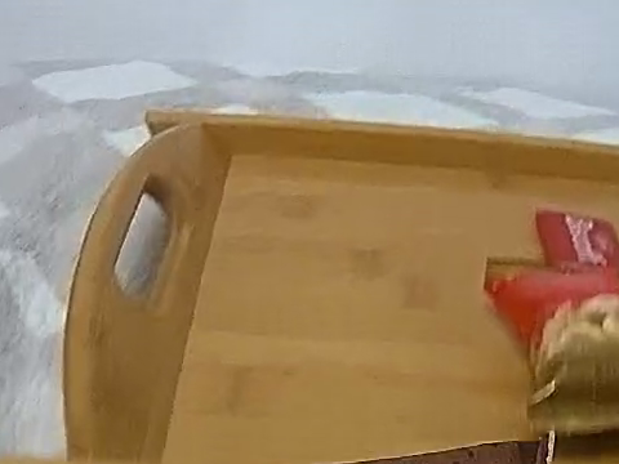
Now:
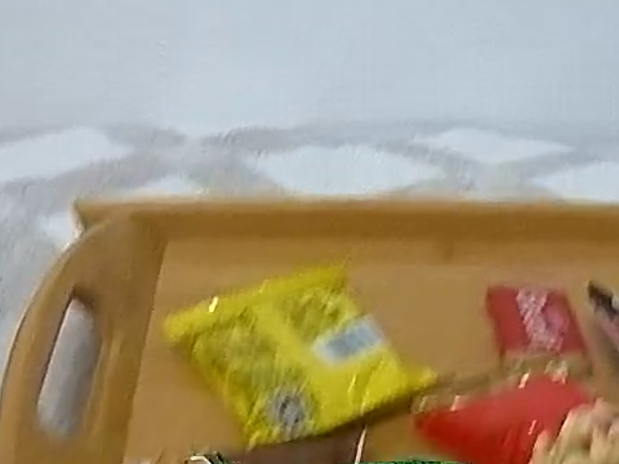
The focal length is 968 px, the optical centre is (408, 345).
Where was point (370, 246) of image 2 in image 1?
[427, 171]
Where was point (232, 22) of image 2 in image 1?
out of view
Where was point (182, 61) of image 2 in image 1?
[247, 5]
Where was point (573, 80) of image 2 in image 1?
out of view
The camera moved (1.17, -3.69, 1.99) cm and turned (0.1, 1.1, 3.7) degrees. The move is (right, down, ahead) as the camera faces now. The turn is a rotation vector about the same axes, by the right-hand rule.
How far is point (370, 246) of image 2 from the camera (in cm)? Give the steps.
Same point in image 1: (427, 171)
Lens distortion: small
With the camera's turn undone = (427, 171) rotated by (-0.1, -1.1, -3.7) degrees = (397, 172)
Shift in y = 172 - 246 = -74 px
Pixels from centre = 172 - 345 = -173 px
Depth = (focal length * move down - pixels from centre * move ahead) / shift = (968 * (-3.69) - (-173) * 1.99) / (-74) = (-3571.92 - (-344.27)) / (-74) = -3227.65 / (-74) = 43.6 cm
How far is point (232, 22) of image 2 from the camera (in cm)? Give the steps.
Same point in image 1: out of view, so can't triangulate
Estimated depth ≈ 60.3 cm
